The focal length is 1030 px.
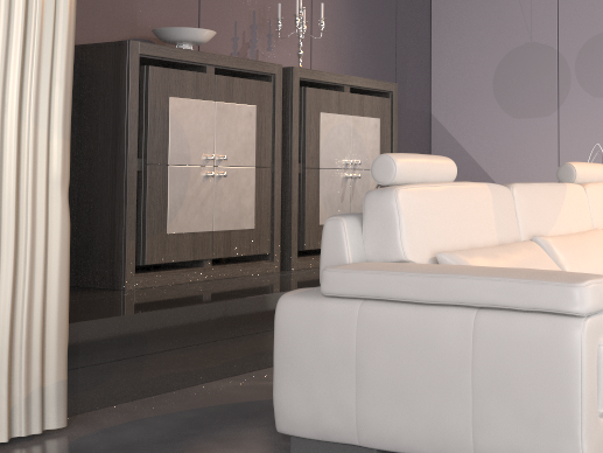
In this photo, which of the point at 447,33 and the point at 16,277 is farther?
the point at 447,33

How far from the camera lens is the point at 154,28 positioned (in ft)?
17.0

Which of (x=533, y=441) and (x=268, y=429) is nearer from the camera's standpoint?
(x=533, y=441)

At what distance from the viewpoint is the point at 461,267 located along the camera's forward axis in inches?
107

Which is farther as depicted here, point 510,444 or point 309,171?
point 309,171

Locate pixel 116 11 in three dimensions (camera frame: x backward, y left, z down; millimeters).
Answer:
(-4983, 884, -1029)

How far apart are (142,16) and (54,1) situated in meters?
1.95

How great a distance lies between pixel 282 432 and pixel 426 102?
4.75m

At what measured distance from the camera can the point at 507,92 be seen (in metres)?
7.08

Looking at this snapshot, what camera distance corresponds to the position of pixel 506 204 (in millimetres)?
3609

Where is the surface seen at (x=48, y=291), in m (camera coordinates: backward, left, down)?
(-3.28, 0.76, 0.19)

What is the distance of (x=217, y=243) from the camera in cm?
501

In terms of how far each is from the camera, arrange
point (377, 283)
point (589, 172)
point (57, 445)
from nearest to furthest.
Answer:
point (377, 283) < point (57, 445) < point (589, 172)

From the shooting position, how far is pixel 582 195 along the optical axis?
166 inches

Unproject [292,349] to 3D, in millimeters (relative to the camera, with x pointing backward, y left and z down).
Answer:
(-2936, 22, 338)

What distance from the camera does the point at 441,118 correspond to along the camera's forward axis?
7.40 meters

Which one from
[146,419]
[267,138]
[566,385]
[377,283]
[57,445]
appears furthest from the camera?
[267,138]

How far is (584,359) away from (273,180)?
308cm

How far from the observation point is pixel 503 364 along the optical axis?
2551mm

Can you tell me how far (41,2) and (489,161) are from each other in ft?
14.9

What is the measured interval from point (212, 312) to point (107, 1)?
67.9 inches

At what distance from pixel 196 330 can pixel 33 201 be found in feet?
3.39

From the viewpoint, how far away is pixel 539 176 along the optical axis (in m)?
6.96
